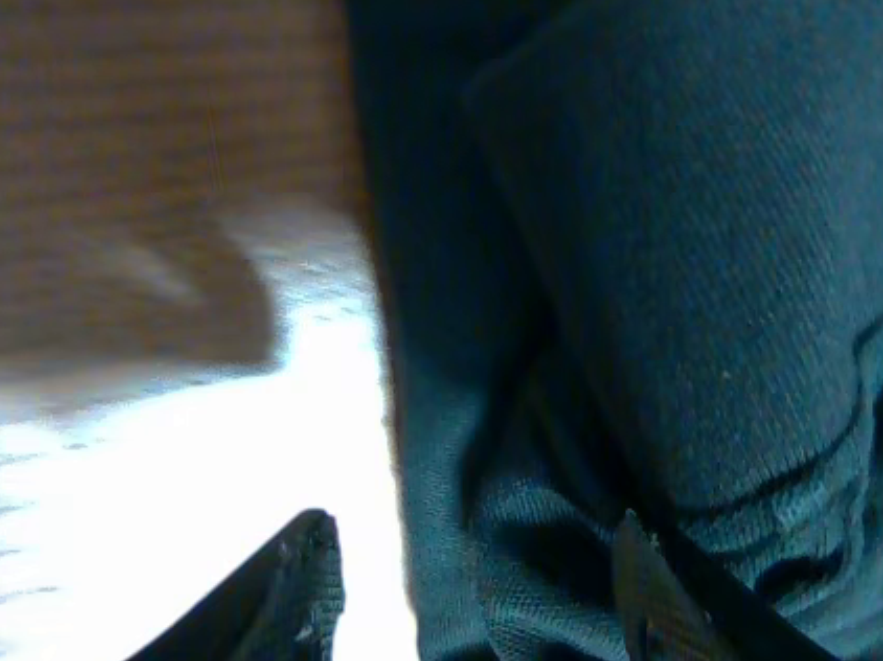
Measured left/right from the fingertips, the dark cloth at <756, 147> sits 46 millimeters right.
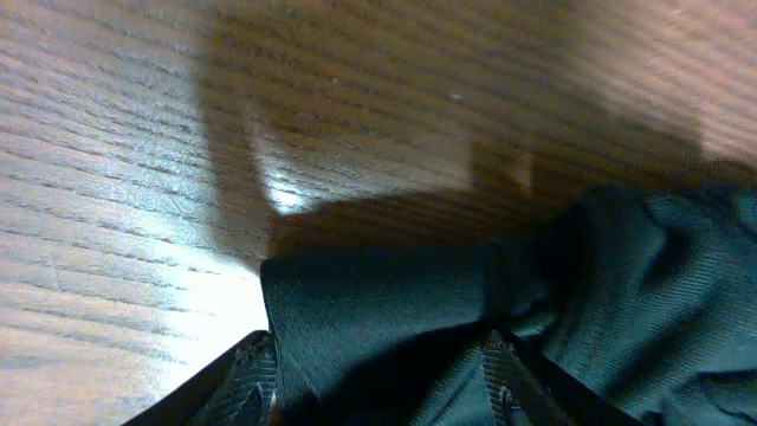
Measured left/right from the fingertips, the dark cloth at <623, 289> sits 55 millimeters right.
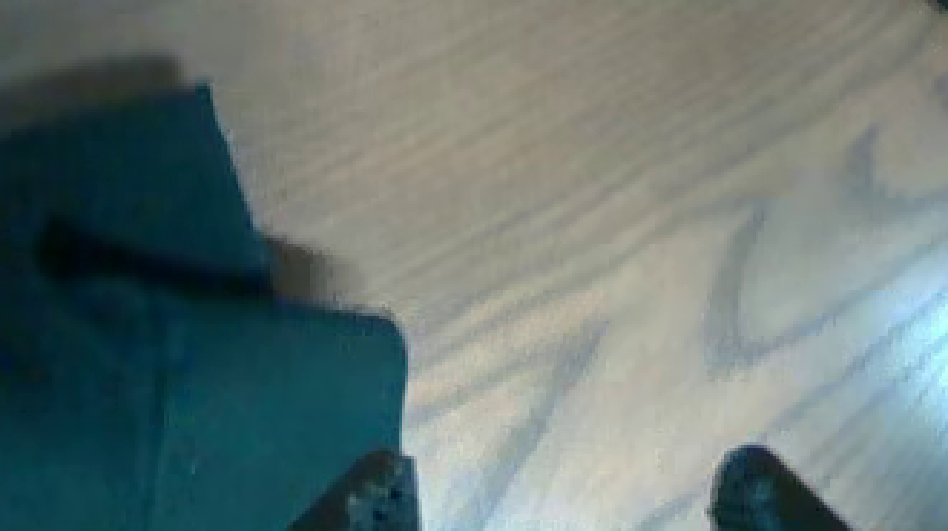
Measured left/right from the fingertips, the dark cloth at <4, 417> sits 122 millimeters left.
